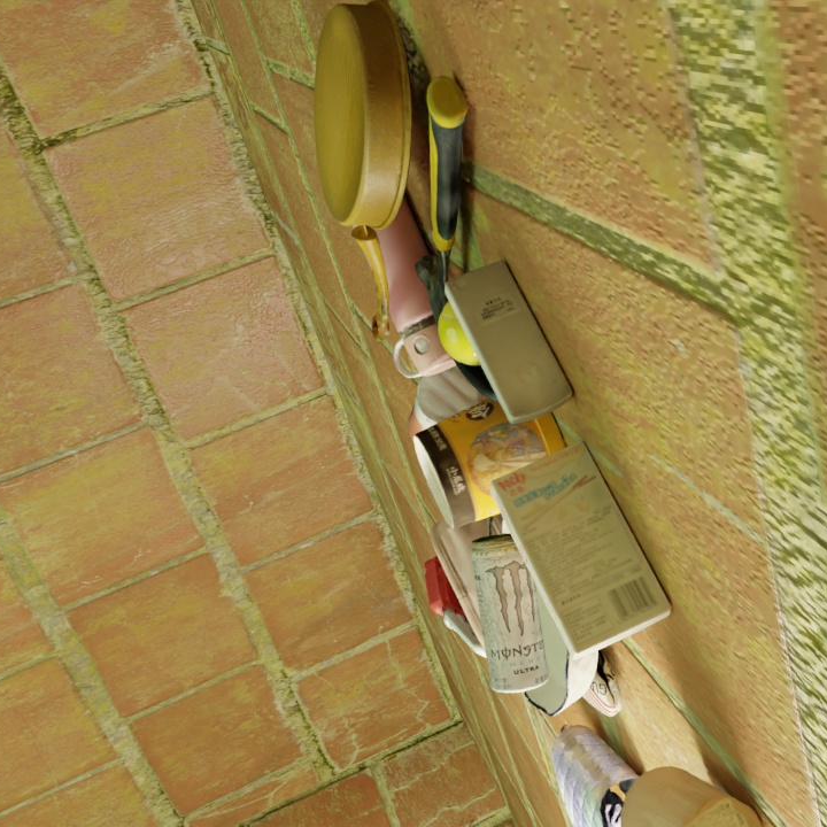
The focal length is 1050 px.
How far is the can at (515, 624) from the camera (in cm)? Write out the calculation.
Opposite edges: (497, 535), (522, 693)
Actual span across the line of sight ≈ 15.5 cm
Span in pixels = √((522 - 497)² + (693 - 535)²) = 160 px
Distance = focal length × actual span / span in pixels = 1050 × 15.5 / 160 = 101.7 cm
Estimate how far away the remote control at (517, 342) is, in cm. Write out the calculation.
Opposite edges: (473, 269), (545, 414)
Actual span across the line of sight ≈ 13.1 cm
Span in pixels = √((545 - 473)² + (414 - 269)²) = 162 px
Distance = focal length × actual span / span in pixels = 1050 × 13.1 / 162 = 84.9 cm
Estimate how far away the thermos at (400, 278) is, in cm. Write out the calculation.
Opposite edges: (399, 207), (437, 374)
Actual span across the line of sight ≈ 18.4 cm
Span in pixels = √((437 - 399)² + (374 - 207)²) = 171 px
Distance = focal length × actual span / span in pixels = 1050 × 18.4 / 171 = 113.0 cm
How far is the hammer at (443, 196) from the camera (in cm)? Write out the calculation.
Opposite edges: (448, 75), (437, 314)
Actual span across the line of sight ≈ 21.1 cm
Span in pixels = √((448 - 437)² + (314 - 75)²) = 239 px
Distance = focal length × actual span / span in pixels = 1050 × 21.1 / 239 = 92.7 cm
